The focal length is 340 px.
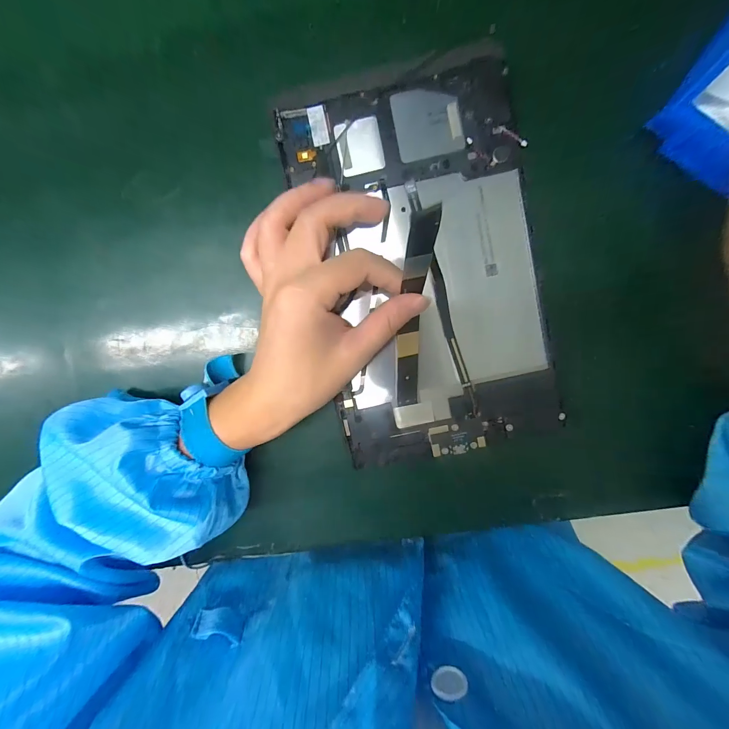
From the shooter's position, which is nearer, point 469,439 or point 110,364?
point 469,439

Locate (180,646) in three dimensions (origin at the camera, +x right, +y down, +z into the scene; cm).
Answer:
(-11.3, 17.2, 20.5)

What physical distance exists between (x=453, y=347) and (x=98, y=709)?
275 millimetres

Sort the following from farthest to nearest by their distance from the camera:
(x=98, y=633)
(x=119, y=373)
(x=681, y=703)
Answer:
(x=119, y=373) → (x=98, y=633) → (x=681, y=703)

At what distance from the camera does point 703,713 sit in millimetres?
161

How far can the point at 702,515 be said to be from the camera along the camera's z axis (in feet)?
0.791

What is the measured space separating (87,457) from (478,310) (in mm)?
247

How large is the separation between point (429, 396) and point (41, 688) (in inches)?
10.10

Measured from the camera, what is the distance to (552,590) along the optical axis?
0.230 m

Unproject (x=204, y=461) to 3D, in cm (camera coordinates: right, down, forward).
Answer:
(-9.8, 5.9, 20.6)

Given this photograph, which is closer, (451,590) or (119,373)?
(451,590)

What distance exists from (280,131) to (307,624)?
312 mm

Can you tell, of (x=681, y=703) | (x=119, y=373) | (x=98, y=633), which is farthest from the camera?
(x=119, y=373)

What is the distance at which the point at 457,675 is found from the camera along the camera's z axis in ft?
0.617

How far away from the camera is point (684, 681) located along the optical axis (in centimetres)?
17.4

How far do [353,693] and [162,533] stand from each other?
5.27 inches

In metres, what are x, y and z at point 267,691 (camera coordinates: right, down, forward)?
(-0.051, 0.171, 0.176)

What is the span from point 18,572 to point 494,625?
28.7 cm

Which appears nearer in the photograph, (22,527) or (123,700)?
(123,700)

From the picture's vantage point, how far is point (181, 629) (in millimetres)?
214

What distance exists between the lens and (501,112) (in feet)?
0.690

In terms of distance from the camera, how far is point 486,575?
0.244 m

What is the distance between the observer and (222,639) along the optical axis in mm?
219
